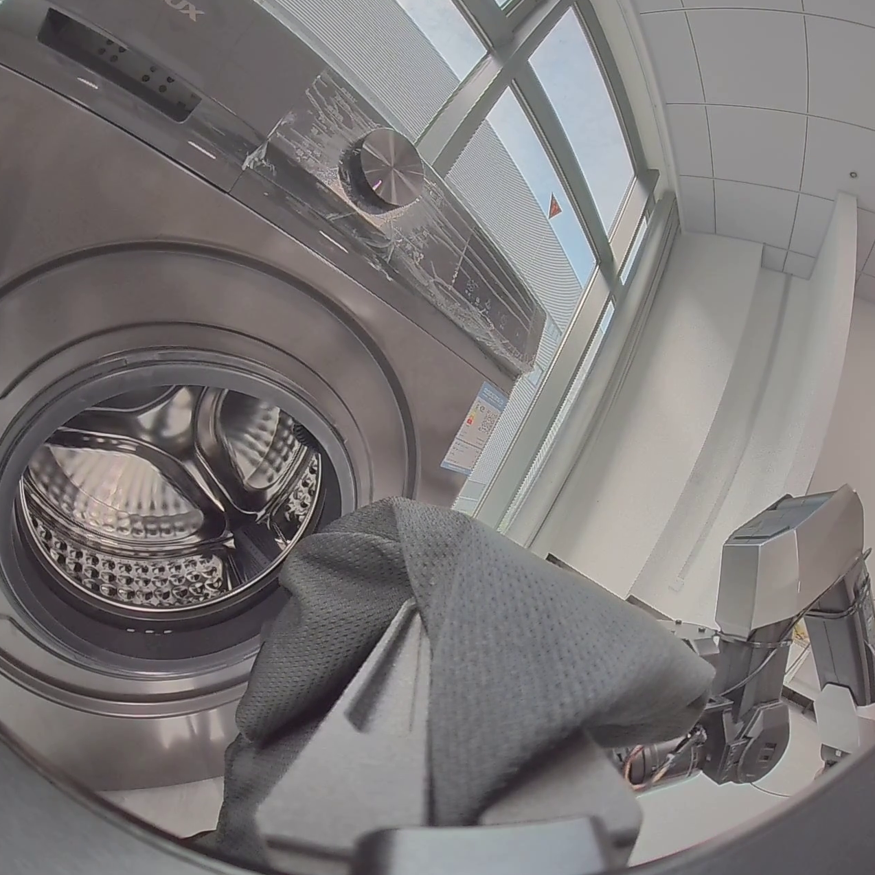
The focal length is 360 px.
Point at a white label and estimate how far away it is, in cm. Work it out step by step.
Position in the image: (485, 409)
Edges: (454, 471), (497, 389)
Size in pixels = √((497 - 454)² + (471 - 389)²) = 93 px
Physical size ≈ 11.1 cm
Depth = focal length × physical size / size in pixels = 360 × 11.1 / 93 = 43.0 cm
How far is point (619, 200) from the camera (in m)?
2.085
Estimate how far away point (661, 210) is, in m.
2.240
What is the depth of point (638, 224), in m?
2.164
